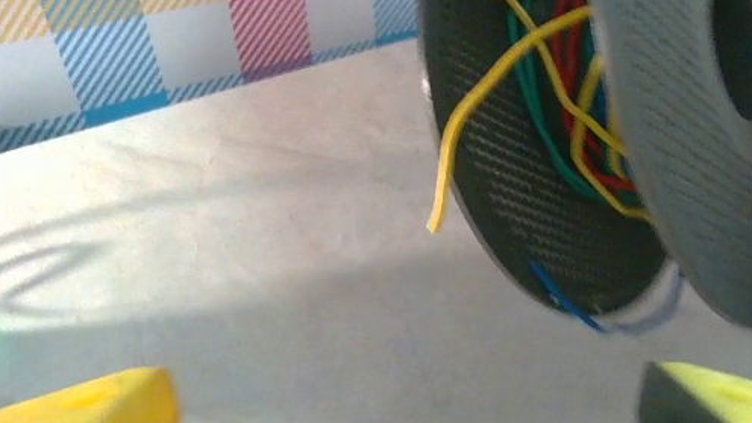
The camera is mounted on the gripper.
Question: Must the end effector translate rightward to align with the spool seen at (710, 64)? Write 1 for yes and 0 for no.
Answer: 1

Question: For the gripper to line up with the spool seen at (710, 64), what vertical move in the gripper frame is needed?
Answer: Should be 2.2 cm up.

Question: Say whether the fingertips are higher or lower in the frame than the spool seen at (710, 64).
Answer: The fingertips are lower in the frame.

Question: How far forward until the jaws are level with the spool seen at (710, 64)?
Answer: Approx. 11.1 cm.

